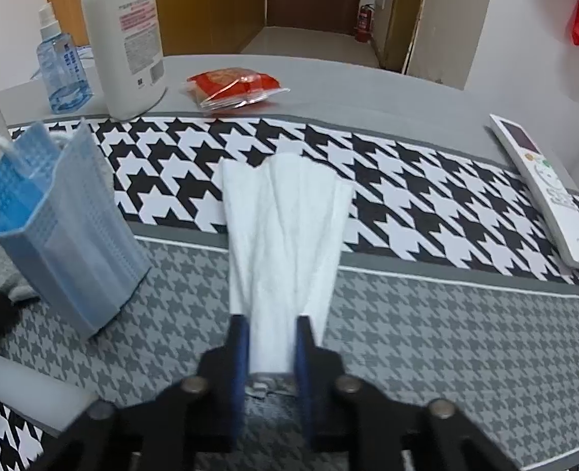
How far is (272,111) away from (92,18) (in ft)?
0.564

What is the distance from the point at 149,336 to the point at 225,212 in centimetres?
7.3

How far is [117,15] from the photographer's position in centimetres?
16.2

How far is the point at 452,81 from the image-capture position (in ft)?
3.502

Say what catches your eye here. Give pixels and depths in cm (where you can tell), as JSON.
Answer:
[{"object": "red snack packet", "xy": [234, 87], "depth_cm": 22.6}, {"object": "mask", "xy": [61, 229], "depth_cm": 6.7}, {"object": "remote control", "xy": [544, 188]}, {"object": "white tissue", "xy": [285, 229], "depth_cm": 13.9}, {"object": "gray table", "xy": [371, 92], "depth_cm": 28.8}]

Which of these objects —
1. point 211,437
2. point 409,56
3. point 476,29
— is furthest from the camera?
point 409,56

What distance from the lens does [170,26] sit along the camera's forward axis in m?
1.152

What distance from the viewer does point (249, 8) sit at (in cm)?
232.1

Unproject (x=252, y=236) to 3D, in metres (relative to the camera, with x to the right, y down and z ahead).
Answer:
(-0.017, 0.000, 0.145)

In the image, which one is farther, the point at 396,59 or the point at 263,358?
the point at 396,59

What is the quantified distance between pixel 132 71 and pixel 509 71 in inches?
50.00

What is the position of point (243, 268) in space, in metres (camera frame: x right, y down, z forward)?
(-0.020, 0.015, 0.136)

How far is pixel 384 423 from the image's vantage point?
0.063 meters

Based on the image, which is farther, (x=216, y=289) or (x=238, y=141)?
(x=238, y=141)

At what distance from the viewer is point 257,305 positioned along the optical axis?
0.389ft

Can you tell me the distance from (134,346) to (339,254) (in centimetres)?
10.5

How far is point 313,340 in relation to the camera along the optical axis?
4.12 inches

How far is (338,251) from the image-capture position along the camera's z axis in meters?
0.149
